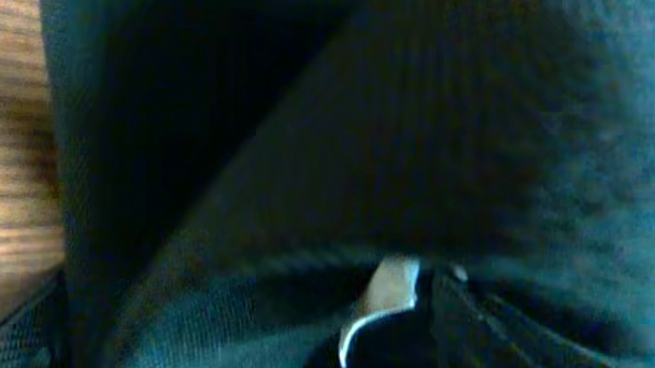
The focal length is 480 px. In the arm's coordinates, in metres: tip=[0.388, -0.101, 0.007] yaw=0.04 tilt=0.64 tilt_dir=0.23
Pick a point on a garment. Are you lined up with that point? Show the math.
Garment: at (202, 130)
Spot straight below the gripper: (252, 287)
Error right in the image ≈ -0.002 m
Error up in the image ≈ 0.029 m
Image right, in the arm's axes = (cos(yaw), sin(yaw)) = (cos(0.04), sin(0.04)) = (0.999, 0.040)
Image up, in the arm's axes = (-sin(yaw), cos(yaw)) = (-0.040, 0.999)
Move = error right × image right + error up × image up = -0.002 × (0.999, 0.040) + 0.029 × (-0.040, 0.999) = (-0.003, 0.029) m
Target = tip + move = (0.388, -0.101) + (-0.003, 0.029) = (0.385, -0.072) m
Length of the move = √((-0.003)² + 0.029²) = 0.029 m
Lined up (within 0.02 m)? 0.029 ≥ 0.02, so no
